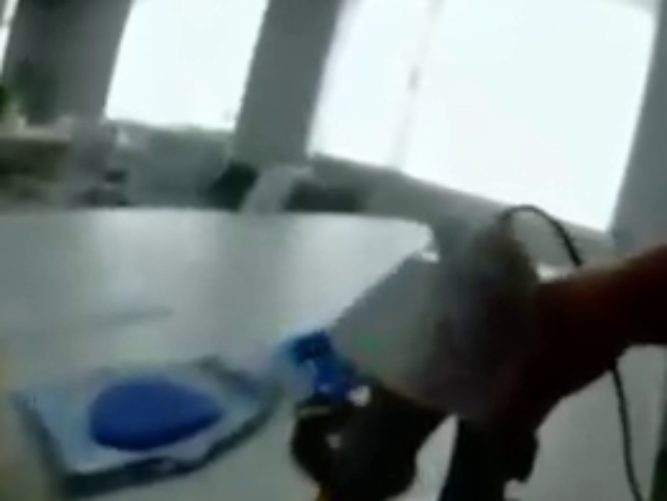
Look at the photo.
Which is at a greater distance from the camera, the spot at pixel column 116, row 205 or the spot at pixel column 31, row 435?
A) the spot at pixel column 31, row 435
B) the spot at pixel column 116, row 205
B
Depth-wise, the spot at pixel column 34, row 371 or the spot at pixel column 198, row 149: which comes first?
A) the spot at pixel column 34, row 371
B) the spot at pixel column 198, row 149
A
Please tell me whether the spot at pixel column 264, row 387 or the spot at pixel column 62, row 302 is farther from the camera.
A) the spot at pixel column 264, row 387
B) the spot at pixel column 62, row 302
B
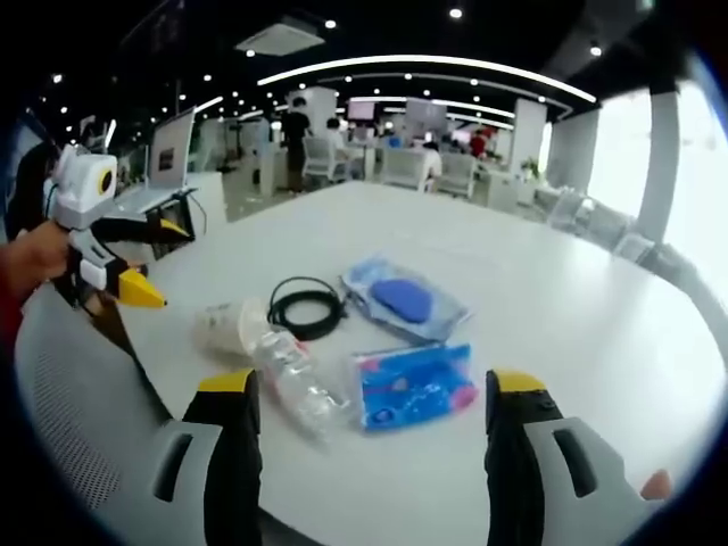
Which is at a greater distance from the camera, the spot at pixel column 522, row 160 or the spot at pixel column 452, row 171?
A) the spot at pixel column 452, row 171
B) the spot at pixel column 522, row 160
B
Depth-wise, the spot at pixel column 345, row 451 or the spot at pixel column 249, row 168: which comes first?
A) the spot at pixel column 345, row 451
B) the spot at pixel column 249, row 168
A
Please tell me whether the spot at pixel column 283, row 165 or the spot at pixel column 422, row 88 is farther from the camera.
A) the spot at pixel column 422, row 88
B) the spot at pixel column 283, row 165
A
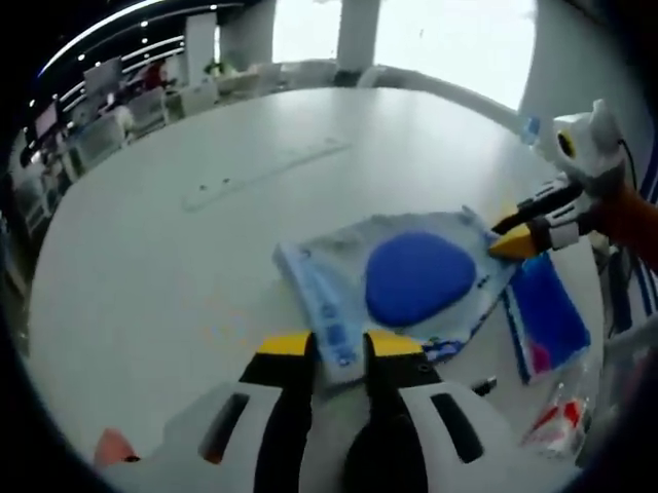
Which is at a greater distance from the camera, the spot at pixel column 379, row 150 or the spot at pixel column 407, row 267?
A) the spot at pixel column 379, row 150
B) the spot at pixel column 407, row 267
A
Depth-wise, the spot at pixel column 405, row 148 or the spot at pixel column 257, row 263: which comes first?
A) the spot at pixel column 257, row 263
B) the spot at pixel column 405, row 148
A
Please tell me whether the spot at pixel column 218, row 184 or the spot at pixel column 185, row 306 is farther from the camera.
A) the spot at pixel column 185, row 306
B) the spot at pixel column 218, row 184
B
